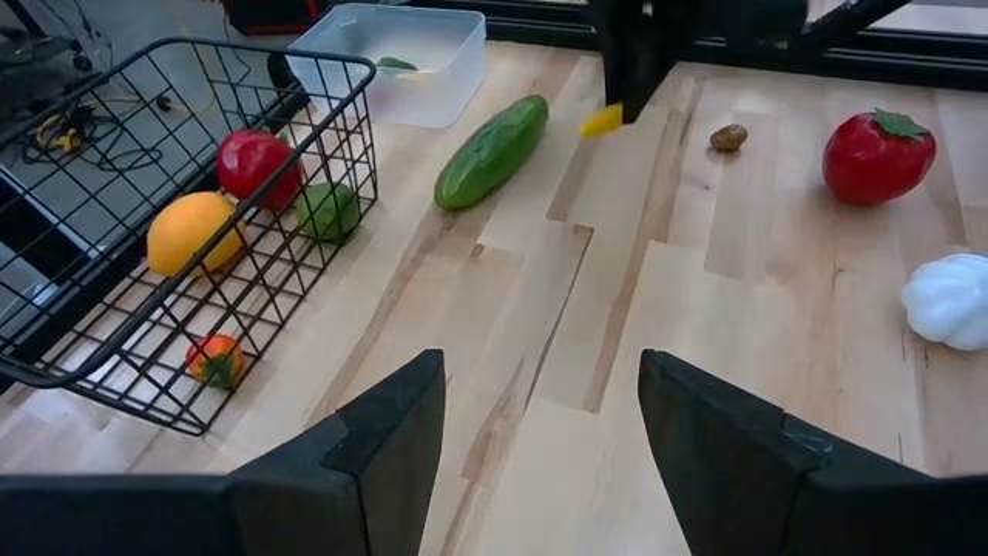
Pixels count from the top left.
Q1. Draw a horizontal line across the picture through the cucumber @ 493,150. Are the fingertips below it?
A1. Yes.

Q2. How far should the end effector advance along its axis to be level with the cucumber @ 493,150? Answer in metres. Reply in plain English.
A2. The remaining forward travel before the fingers are even with the cucumber @ 493,150 is 0.35 m.

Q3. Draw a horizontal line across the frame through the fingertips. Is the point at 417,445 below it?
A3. Yes.

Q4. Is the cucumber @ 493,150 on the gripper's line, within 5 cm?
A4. Yes

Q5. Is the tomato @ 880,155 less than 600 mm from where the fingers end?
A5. Yes

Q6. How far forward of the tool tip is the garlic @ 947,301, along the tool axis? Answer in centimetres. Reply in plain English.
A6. Along the tool axis, the garlic @ 947,301 sits beyond the tool tip by 18 cm.

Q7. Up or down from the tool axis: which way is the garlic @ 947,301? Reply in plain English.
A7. In the tool frame, pointing straight at the garlic @ 947,301 requires the gripper to move down.

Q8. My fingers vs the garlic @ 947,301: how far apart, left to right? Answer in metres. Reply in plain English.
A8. I need to move sideways to line up with the garlic @ 947,301, and the move is 0.26 m to the right.

